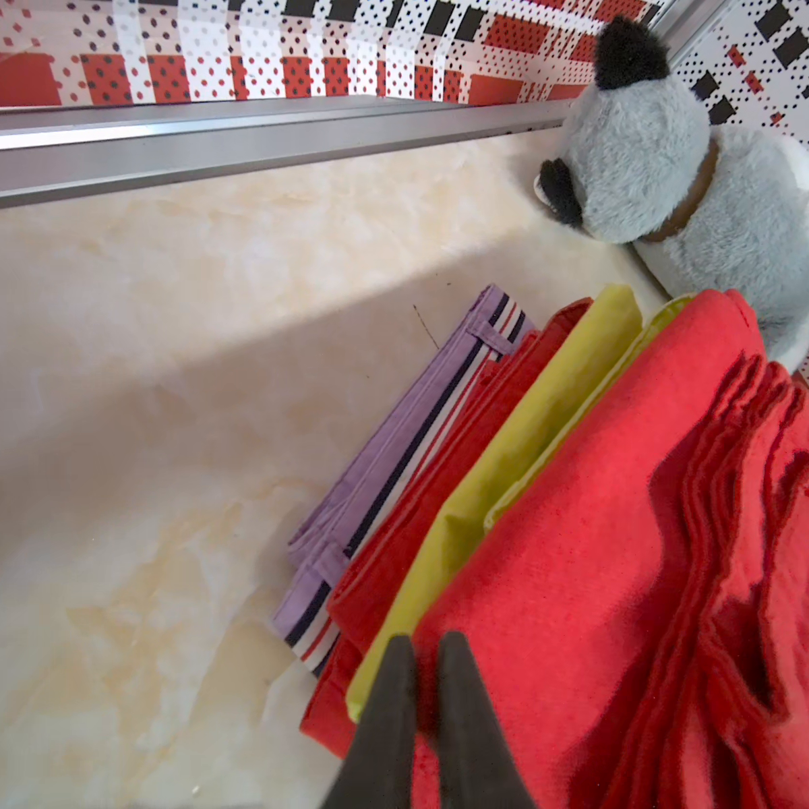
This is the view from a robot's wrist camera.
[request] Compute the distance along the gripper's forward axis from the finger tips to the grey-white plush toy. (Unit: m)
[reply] approx. 0.283 metres
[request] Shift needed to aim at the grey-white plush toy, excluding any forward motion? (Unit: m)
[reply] right: 0.220 metres; up: 0.058 metres
